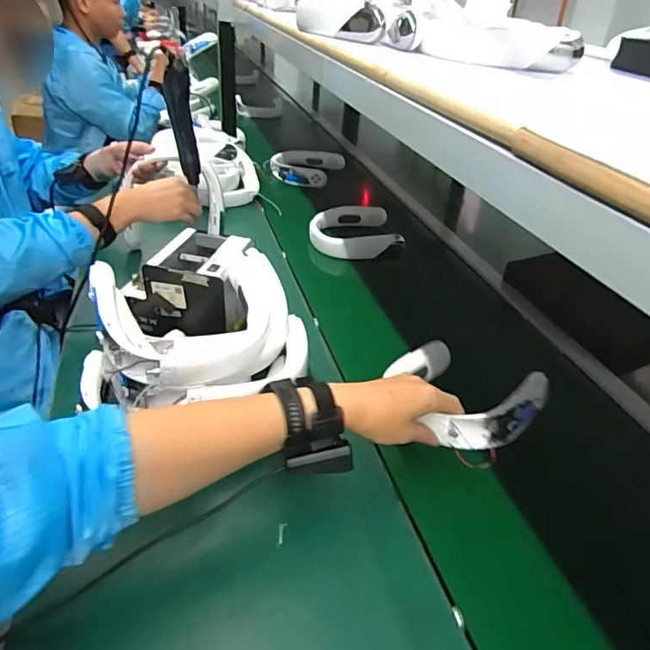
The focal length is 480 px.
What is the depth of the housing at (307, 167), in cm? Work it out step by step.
Edge pixels: (269, 165), (345, 165)
True size across the line of sight ≈ 23.7 cm
Size in the image = 345 − 269 = 76 px
Depth = focal length × true size / size in the image = 480 × 23.7 / 76 = 149.7 cm
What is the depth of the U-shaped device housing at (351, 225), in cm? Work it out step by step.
Edge pixels: (309, 238), (404, 239)
True size across the line of sight ≈ 22.6 cm
Size in the image = √((404 − 309)² + (239 − 238)²) = 95 px
Depth = focal length × true size / size in the image = 480 × 22.6 / 95 = 114.2 cm
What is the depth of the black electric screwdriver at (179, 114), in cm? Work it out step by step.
Edge pixels: (173, 56), (188, 184)
True size across the line of sight ≈ 21.2 cm
Size in the image = √((188 − 173)² + (184 − 56)²) = 129 px
Depth = focal length × true size / size in the image = 480 × 21.2 / 129 = 78.9 cm
